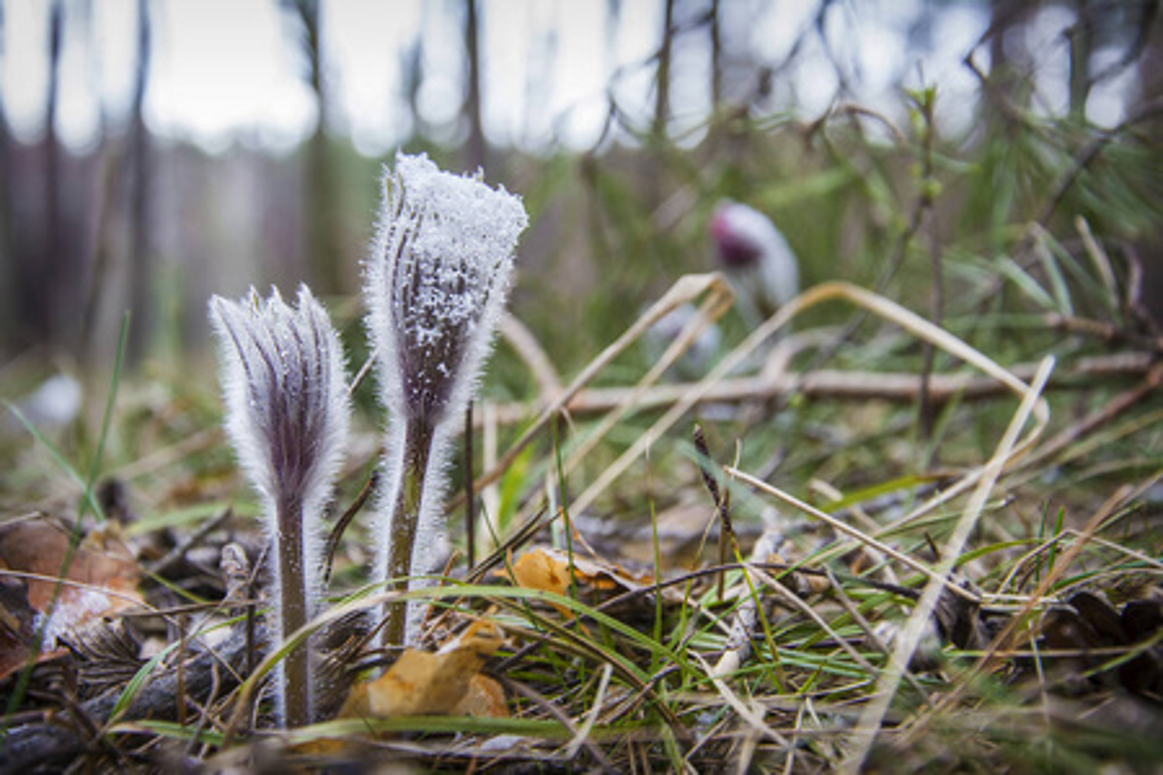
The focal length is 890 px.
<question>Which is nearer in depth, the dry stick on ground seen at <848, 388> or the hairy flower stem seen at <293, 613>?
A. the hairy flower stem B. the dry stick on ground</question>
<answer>A</answer>
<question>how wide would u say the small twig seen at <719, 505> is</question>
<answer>0.3 cm.</answer>
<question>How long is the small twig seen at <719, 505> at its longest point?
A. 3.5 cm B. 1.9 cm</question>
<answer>A</answer>
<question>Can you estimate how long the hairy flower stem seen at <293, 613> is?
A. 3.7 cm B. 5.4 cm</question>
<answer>A</answer>
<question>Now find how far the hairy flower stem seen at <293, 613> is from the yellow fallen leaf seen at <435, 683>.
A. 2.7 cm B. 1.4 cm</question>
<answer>A</answer>
